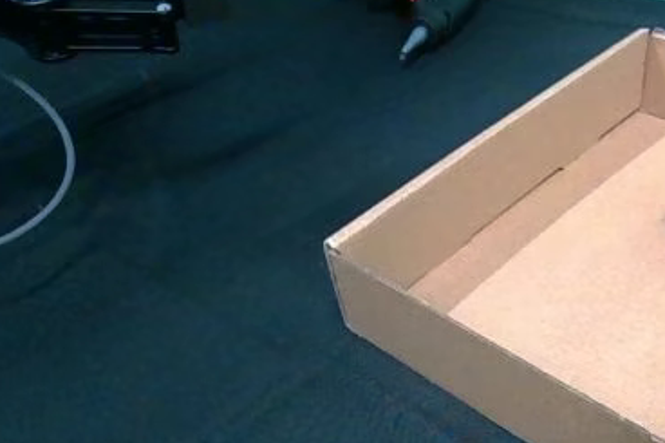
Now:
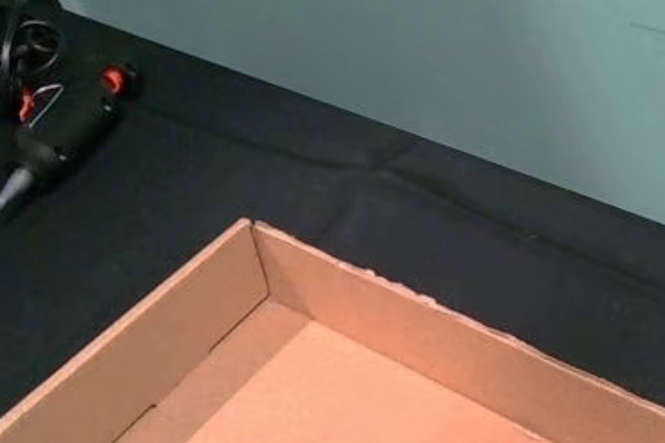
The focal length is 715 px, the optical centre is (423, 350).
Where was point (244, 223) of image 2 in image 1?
[643, 31]
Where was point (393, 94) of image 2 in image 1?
hidden
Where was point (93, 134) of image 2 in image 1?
[464, 12]
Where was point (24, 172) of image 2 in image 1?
[423, 28]
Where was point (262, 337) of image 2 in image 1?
[640, 133]
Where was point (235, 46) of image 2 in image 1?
hidden
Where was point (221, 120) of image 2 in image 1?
[563, 9]
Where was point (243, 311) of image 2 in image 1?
[624, 113]
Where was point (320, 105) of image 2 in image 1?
[646, 0]
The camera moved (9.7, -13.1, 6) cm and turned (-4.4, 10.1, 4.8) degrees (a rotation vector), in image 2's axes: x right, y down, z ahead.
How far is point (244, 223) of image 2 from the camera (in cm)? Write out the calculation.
Same point in image 1: (643, 31)
Lens distortion: small
With the camera's turn undone = (643, 31) rotated by (4.4, -10.1, -4.8) degrees = (487, -37)
Parallax in y = -37 - 223 = -260 px
Pixels from centre = -37 - 350 = -387 px
Depth = (focal length * move down - pixels from centre * move ahead) / parallax = (715 * (-13.1) - (-387) * 6) / (-260) = (-9366.5 - (-2322)) / (-260) = -7044.5 / (-260) = 27.1 cm
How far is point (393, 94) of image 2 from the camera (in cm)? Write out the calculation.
Same point in image 1: hidden, so can't triangulate
Depth ~ 72.4 cm
